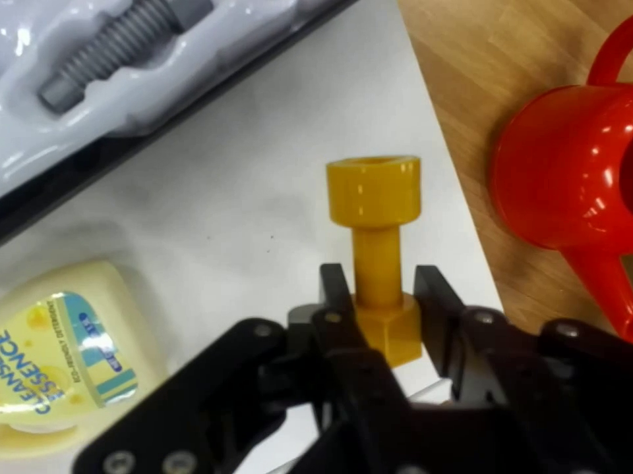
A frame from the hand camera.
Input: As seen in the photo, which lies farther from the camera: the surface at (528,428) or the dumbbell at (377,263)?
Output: dumbbell at (377,263)
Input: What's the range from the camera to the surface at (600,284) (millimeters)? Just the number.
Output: 290
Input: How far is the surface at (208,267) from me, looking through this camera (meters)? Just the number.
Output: 0.194
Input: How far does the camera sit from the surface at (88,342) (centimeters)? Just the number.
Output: 15.9
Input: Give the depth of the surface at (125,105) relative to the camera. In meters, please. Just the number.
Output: 0.129
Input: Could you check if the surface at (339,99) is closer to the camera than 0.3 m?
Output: Yes
